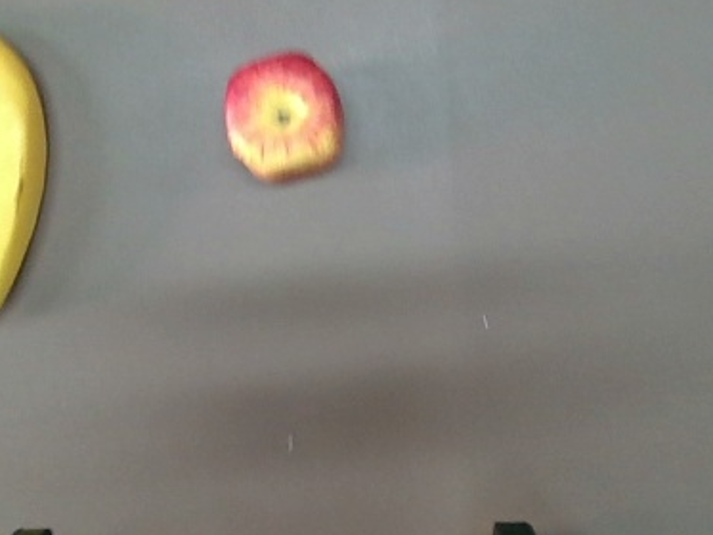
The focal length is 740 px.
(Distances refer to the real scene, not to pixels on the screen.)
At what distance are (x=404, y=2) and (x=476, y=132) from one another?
90 millimetres

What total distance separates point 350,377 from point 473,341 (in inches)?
3.20

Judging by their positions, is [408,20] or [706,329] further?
[706,329]

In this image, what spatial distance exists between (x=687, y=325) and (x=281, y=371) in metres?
0.259

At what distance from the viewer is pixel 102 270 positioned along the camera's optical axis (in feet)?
1.523

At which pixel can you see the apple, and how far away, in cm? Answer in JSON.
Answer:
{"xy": [285, 119], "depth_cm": 40.2}

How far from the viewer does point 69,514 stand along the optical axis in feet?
1.590

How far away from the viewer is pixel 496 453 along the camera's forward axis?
0.485 m

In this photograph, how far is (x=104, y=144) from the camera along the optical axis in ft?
1.491

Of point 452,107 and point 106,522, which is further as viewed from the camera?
point 106,522

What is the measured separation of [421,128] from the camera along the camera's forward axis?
457mm

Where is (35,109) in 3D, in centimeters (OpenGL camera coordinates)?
(-19.4, 9.5, -43.7)

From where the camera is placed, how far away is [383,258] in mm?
467

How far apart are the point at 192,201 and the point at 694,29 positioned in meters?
0.324

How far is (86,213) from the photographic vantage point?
0.460m

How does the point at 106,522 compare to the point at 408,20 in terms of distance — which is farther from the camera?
the point at 106,522

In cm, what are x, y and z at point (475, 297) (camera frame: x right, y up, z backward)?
(7.4, -1.9, -47.1)

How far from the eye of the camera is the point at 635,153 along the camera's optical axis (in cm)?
46.2
